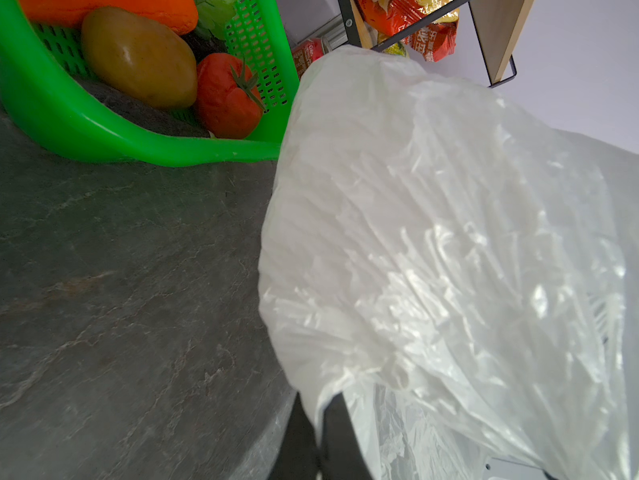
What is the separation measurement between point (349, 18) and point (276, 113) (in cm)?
12.3

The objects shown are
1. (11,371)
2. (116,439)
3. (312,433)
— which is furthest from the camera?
(116,439)

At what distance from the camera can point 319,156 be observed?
78 mm

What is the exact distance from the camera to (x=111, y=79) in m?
0.182

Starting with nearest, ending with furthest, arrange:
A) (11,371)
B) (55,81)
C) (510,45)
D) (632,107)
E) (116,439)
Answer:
(55,81) → (11,371) → (116,439) → (510,45) → (632,107)

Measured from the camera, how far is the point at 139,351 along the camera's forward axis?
0.637 ft

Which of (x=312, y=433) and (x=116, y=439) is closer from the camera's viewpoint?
(x=312, y=433)

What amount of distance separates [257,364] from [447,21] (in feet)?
1.364

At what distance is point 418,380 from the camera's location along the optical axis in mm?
75

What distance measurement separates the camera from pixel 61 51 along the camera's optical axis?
7.24 inches

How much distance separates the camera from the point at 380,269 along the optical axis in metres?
0.073

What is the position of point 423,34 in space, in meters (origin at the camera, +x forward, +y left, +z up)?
(0.350, -0.134, 0.249)

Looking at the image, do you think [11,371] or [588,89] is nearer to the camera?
[11,371]

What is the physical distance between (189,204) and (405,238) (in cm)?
24.1

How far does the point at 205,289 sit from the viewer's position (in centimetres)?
25.5

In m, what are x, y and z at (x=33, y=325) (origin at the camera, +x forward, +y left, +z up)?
(0.149, 0.162, -0.045)

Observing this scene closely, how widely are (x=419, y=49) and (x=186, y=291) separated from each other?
40.6 centimetres

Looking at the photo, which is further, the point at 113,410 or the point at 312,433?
the point at 113,410

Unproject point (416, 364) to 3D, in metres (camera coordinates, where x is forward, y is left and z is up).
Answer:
(0.074, -0.026, -0.031)

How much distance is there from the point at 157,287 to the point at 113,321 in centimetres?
3.8

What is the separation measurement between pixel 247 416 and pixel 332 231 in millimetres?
262

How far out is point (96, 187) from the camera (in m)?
0.192

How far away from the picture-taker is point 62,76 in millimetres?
105
